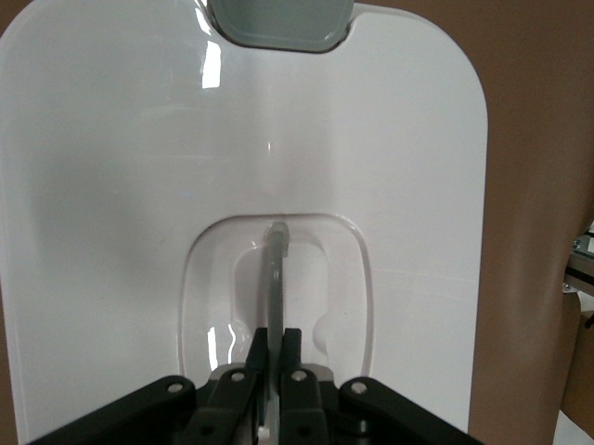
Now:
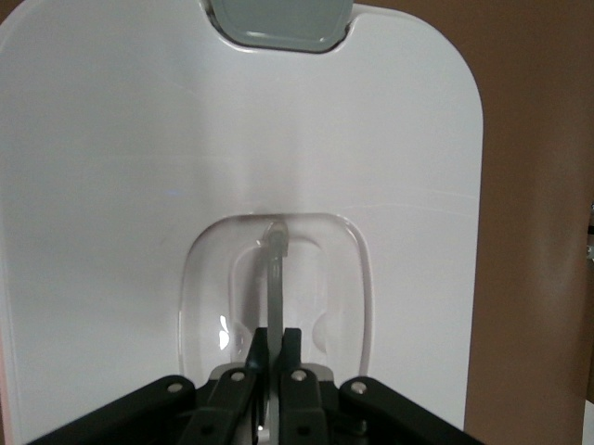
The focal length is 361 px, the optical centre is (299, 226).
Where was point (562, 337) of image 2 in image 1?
[535, 360]
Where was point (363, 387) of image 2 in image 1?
on the gripper
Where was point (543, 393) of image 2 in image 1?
[511, 404]
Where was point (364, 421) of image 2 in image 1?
on the gripper
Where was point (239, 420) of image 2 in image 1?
on the gripper
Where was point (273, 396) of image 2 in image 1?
moved
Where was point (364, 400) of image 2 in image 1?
on the gripper
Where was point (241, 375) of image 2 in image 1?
on the gripper
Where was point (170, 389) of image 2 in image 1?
on the gripper
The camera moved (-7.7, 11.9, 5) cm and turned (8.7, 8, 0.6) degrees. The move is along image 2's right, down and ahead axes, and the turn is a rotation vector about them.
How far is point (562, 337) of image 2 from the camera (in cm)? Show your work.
Same point in image 1: (535, 360)
Lens distortion: small
Without the rotation = (535, 360) rotated by (-8.7, -8, -0.6) degrees = (483, 411)
Parallax in x = 483 − 562 = -79 px
Pixels from centre = 483 − 299 = 184 px
Depth = (focal length × move right − pixels from centre × move ahead) / parallax = (361 × (-7.7) − 184 × 5) / (-79) = (-2779.7 − 920) / (-79) = -3699.7 / (-79) = 46.8 cm
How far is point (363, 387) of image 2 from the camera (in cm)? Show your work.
Same point in image 1: it moves with the camera, so can't triangulate
Depth ≈ 11.0 cm
